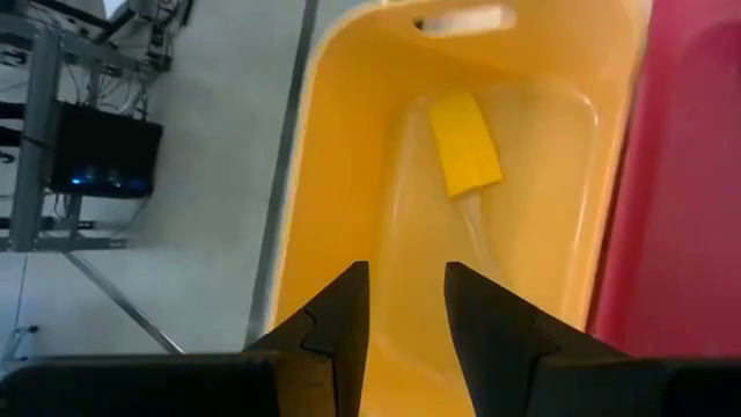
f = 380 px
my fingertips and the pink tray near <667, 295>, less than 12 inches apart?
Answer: yes
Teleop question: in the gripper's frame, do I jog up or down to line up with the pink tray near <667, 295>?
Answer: down
